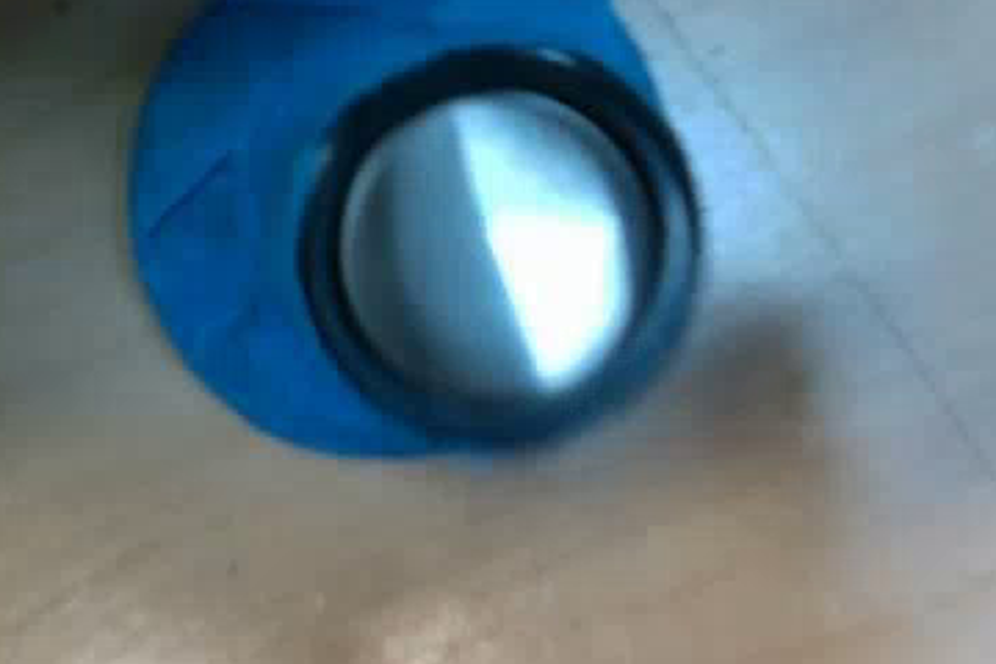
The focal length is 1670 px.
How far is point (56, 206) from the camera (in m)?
0.16
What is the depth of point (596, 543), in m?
0.17
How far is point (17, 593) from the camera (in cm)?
16.4
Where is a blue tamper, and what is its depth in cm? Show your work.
Position in the image: (266, 197)
Edges: (157, 312), (653, 87)
Size in pixels = √((653 − 157)² + (312 − 87)²) = 545 px
Actual size ≈ 5.0 cm
Depth = focal length × actual size / size in pixels = 1670 × 5.0 / 545 = 15.3 cm
